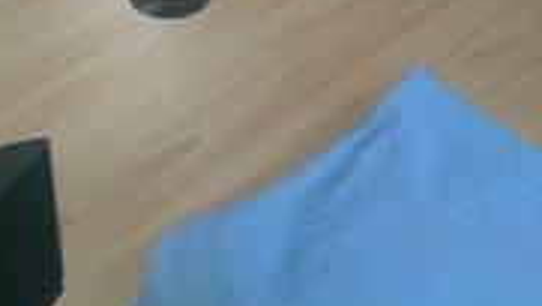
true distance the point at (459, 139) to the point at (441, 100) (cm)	2.0
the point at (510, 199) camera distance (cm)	26.9
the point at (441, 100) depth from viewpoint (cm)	28.4
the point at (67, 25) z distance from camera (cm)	36.9
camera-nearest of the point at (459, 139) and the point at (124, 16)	point at (459, 139)
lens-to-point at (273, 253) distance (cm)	21.1
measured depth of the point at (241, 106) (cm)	33.3
